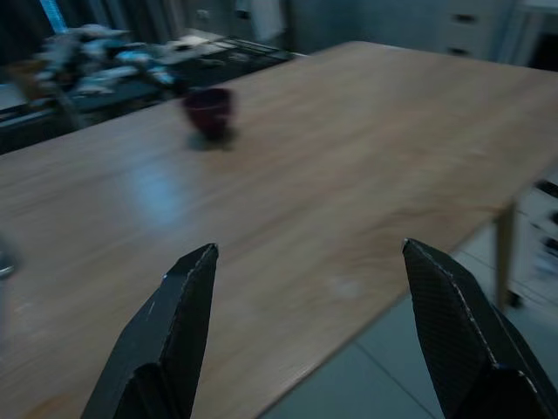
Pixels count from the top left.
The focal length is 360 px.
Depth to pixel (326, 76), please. Approx. 821 mm.
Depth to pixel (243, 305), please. Approx. 311 mm.
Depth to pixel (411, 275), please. Approx. 103 mm.
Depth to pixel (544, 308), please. Approx. 1038 mm.
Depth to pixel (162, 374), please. Approx. 65 mm.
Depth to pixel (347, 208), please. Approx. 403 mm.
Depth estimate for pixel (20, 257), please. Approx. 400 mm.
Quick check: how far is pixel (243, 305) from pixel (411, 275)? Approx. 229 mm.
